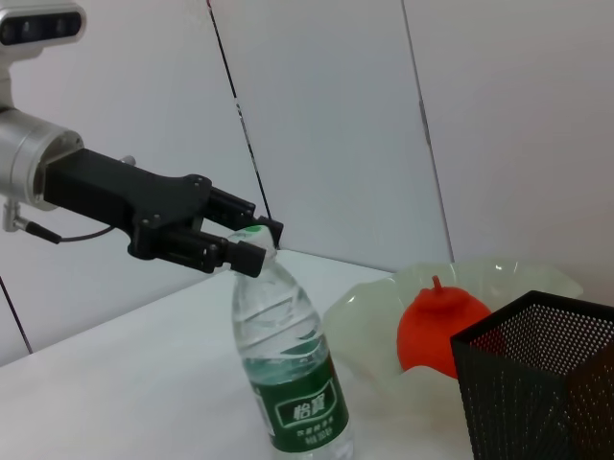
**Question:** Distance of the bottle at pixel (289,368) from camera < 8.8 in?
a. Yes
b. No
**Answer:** b.

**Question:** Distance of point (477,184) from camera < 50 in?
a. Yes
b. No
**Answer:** a.

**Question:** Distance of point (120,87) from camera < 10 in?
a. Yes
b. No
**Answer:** b.

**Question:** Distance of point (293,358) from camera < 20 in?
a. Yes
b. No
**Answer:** a.

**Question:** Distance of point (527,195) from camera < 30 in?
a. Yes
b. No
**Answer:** a.

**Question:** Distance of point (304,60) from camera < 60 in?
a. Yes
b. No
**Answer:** a.

